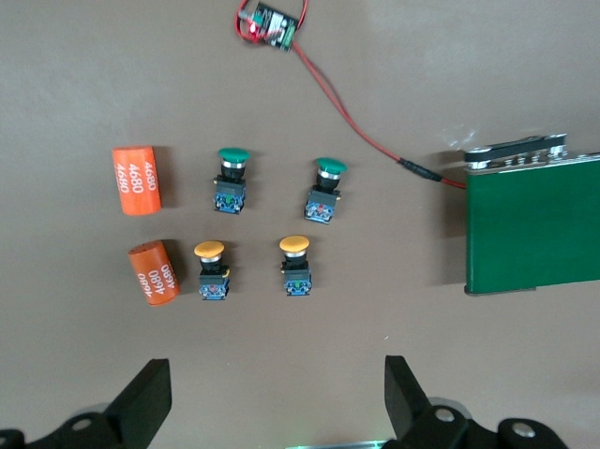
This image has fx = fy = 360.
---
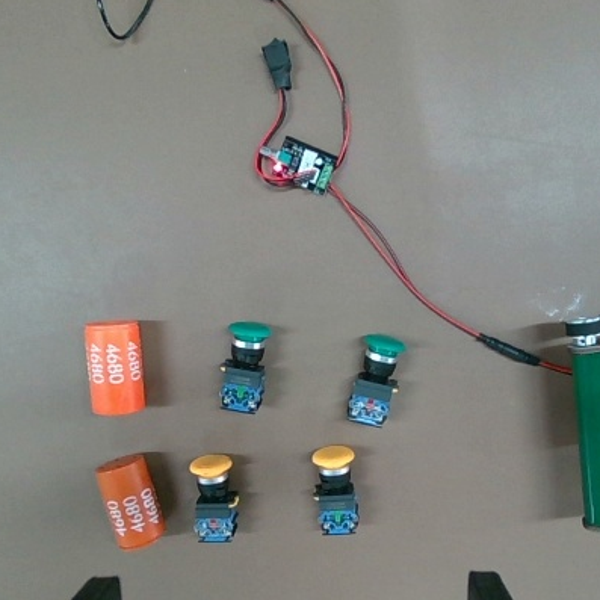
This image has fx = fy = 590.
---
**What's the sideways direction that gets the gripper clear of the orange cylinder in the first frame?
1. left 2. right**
2

